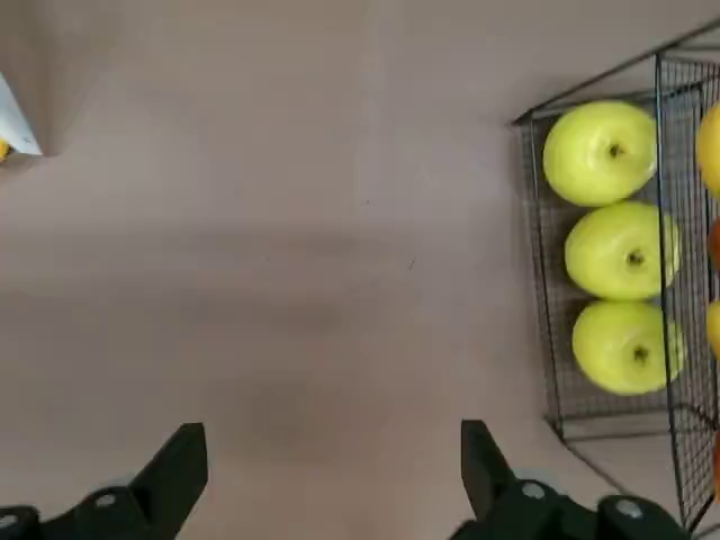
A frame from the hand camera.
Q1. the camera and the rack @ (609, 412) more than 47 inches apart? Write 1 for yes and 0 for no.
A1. 0

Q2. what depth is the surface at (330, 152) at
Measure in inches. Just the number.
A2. 22.1

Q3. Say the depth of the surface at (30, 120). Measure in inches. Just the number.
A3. 23.4

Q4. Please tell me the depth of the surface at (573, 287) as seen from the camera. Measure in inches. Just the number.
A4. 21.8

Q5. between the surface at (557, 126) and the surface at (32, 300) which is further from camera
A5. surface at (32, 300)

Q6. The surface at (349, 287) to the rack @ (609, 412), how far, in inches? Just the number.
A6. 15.0

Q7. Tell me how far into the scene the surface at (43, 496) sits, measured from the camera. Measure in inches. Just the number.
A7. 26.5

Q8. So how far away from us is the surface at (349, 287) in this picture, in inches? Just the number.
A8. 23.0

